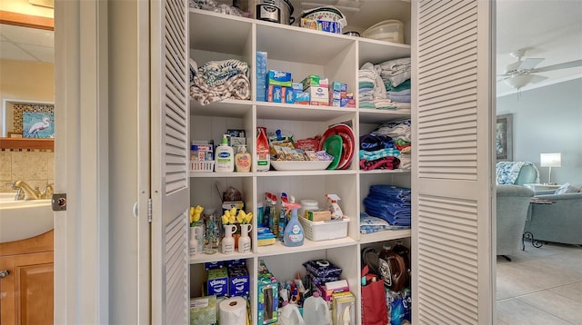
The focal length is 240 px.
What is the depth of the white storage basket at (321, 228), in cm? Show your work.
Opposite edges: (299, 218), (349, 220)
True span ≈ 29.7 cm
Apparent span = sqrt((349 - 299)^2 + (220 - 218)^2) = 50 px
Depth = focal length * true span / apparent span = 240 * 29.7 / 50 = 142.6 cm
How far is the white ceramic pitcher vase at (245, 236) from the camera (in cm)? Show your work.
Opposite edges: (245, 223), (244, 252)
True span ≈ 14.8 cm
Apparent span = sqrt((245 - 244)^2 + (252 - 223)^2) = 29 px
Depth = focal length * true span / apparent span = 240 * 14.8 / 29 = 122.5 cm
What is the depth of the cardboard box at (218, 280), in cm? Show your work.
Opposite edges: (217, 268), (217, 296)
True span ≈ 15.3 cm
Apparent span = 296 - 268 = 28 px
Depth = focal length * true span / apparent span = 240 * 15.3 / 28 = 131.1 cm
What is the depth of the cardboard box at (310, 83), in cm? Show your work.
Opposite edges: (300, 83), (320, 77)
True span ≈ 11.8 cm
Apparent span = sqrt((320 - 300)^2 + (83 - 77)^2) = 21 px
Depth = focal length * true span / apparent span = 240 * 11.8 / 21 = 134.9 cm
